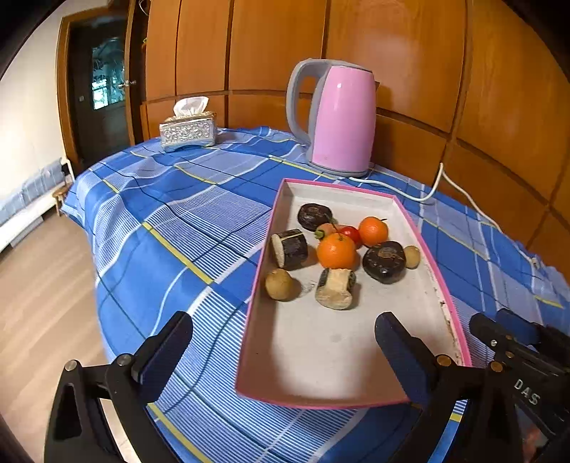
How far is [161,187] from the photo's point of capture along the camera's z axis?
35.7 cm

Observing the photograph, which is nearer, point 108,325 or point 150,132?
point 108,325

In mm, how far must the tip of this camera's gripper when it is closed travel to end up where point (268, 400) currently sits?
60

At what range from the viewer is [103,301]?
0.727 ft

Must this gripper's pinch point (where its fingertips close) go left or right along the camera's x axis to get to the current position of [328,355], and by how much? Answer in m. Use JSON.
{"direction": "right", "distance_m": 0.036}

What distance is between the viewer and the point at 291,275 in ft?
0.724

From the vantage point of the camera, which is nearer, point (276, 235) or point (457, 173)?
point (276, 235)

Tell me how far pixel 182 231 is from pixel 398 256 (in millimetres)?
261

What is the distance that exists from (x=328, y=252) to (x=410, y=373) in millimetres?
156

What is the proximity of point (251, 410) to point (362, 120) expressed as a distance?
477mm

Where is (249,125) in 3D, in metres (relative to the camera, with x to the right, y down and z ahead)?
(-0.126, -0.459, 0.720)

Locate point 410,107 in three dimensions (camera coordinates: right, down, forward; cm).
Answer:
(32.4, -36.0, 40.3)

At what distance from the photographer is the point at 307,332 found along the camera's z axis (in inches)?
6.85

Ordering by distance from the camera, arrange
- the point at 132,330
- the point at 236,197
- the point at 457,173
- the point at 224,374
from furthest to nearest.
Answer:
the point at 457,173
the point at 236,197
the point at 132,330
the point at 224,374

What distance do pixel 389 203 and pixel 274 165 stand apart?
254 mm

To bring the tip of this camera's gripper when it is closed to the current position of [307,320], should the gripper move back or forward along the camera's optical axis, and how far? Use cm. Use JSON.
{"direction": "forward", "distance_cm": 5.2}

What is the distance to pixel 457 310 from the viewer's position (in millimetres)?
197

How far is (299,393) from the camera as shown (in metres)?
0.134

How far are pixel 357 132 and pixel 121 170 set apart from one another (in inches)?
23.58

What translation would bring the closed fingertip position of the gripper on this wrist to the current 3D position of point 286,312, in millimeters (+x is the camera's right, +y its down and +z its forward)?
(3, 22, 57)

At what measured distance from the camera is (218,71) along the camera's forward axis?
0.617 m

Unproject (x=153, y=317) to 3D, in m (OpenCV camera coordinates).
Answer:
(-0.148, 0.079, 0.209)

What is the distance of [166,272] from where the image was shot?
218mm

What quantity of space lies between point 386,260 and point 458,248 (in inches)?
8.58

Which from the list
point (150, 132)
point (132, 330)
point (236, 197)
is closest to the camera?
point (132, 330)

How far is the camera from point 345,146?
39.0 centimetres

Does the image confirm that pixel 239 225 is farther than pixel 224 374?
Yes
